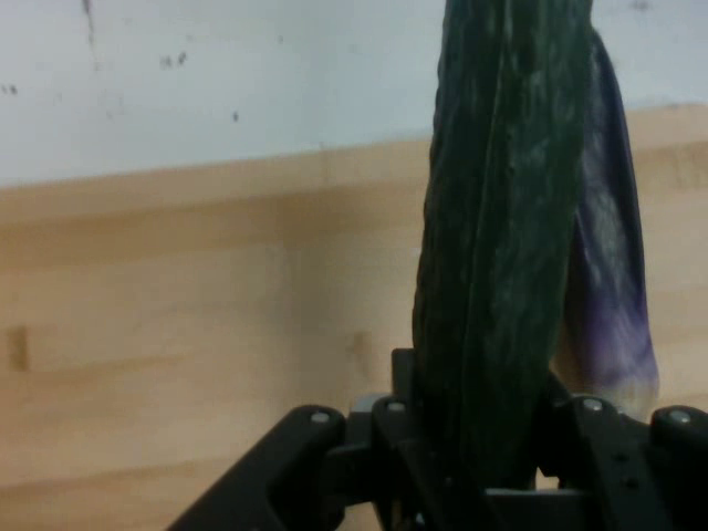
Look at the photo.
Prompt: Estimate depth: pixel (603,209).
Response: 28.5 cm.

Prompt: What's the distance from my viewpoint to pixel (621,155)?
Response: 29.3 cm.

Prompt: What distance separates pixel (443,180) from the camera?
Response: 13.9 cm.

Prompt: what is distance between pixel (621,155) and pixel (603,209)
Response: 2.7 cm.

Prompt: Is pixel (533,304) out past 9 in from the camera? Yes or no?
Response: No.

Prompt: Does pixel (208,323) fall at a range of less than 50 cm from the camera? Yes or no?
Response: Yes.

